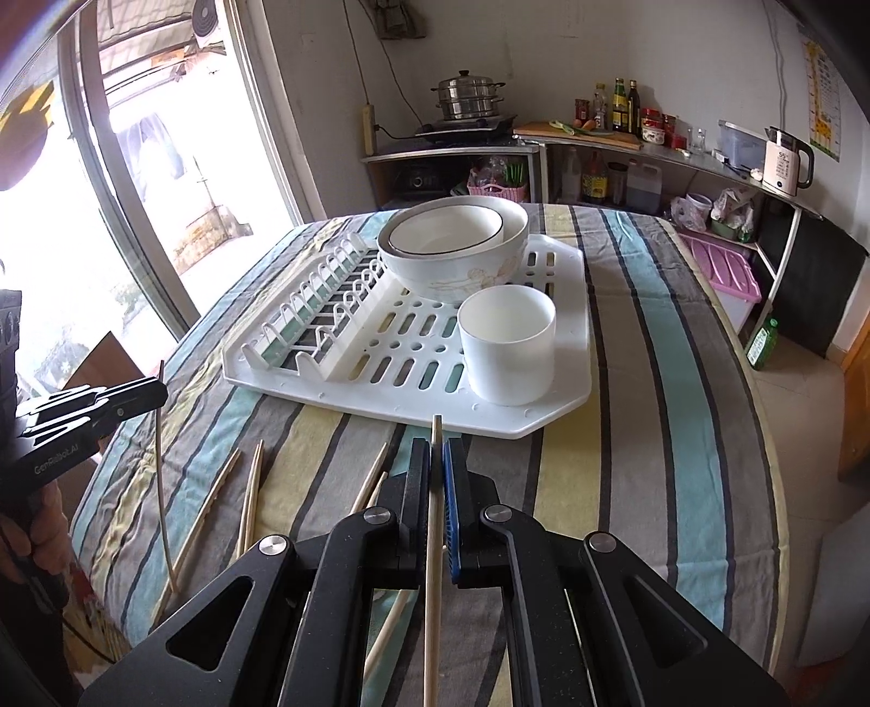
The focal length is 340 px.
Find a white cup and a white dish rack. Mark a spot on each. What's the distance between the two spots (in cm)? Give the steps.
White cup: pixel (505, 322), depth ≈ 24.4 cm
White dish rack: pixel (346, 340), depth ≈ 32.0 cm
Gap in the image plane ≈ 13.9 cm
Depth gap = 32.0 - 24.4 = 7.6 cm
Straight-line distance = √(gap in the image plane² + depth gap²) = √(13.9² + 7.6²) = 15.8 cm
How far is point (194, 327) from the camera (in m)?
0.452
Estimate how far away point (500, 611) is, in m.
0.153
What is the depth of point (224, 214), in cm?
295.2
